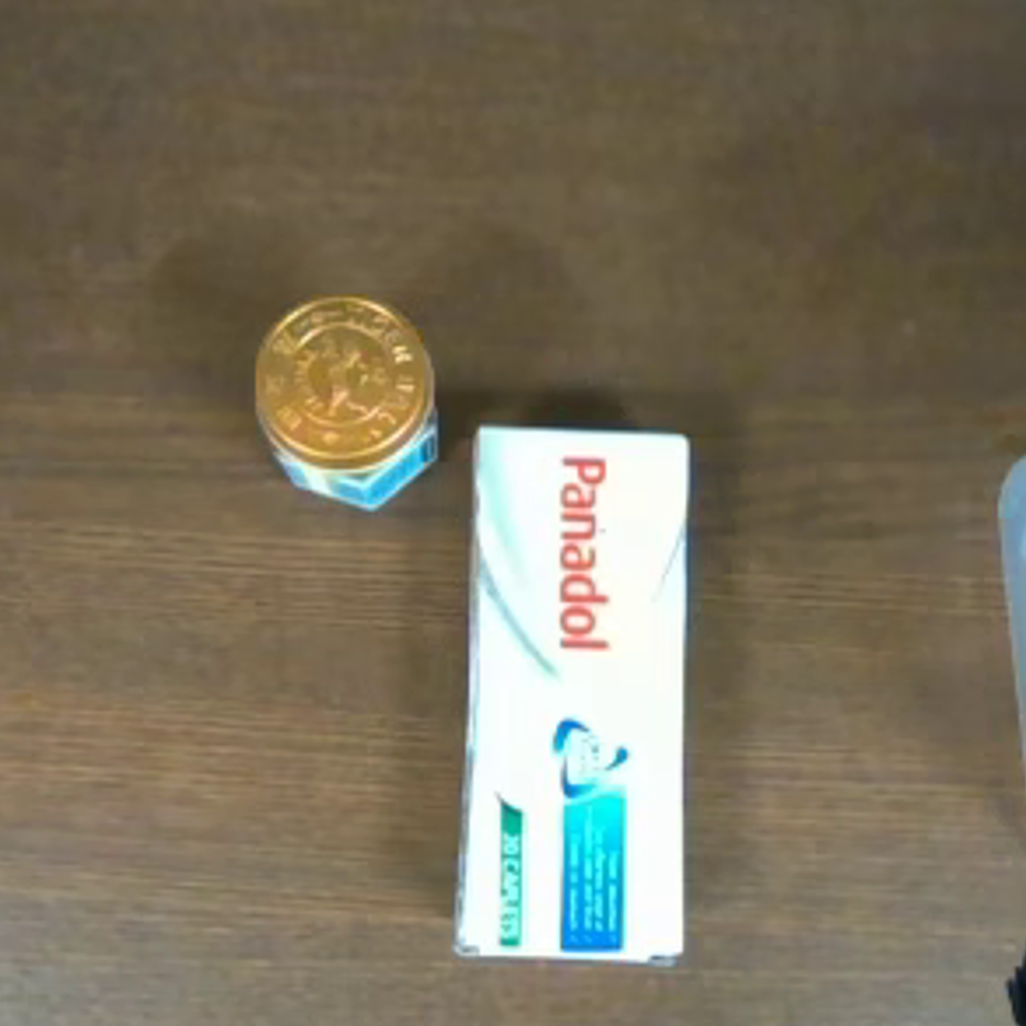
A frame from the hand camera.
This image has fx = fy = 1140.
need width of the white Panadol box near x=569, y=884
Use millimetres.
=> Close to 48 mm.
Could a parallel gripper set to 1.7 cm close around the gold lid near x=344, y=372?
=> No.
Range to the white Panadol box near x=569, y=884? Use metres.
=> Approximately 0.251 m.
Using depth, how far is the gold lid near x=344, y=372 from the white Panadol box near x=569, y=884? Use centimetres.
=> Around 12.3 cm, point to point.
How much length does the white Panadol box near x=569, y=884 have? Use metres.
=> 0.120 m end to end.
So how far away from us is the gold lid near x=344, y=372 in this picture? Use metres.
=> It's about 0.251 m away.
